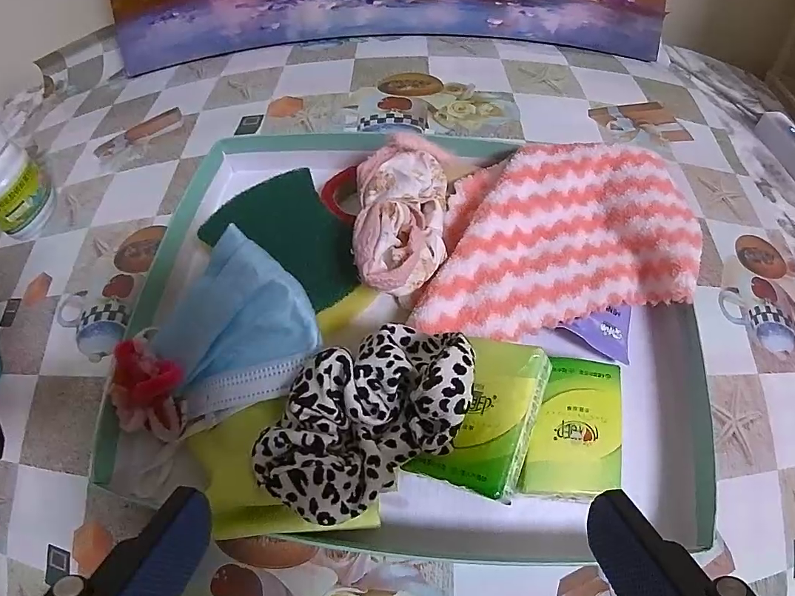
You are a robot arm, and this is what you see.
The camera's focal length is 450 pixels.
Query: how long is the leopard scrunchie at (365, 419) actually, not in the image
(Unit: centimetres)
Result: ~9.4 cm.
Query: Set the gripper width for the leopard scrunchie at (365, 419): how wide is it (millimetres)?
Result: ~55 mm.
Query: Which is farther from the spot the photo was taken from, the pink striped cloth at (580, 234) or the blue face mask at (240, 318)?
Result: The pink striped cloth.
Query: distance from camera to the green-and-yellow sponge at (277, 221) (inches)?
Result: ~9.1 in.
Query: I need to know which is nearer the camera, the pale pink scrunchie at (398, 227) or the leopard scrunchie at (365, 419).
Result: The leopard scrunchie.
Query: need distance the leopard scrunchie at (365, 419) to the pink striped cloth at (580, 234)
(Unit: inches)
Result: ~6.1 in.
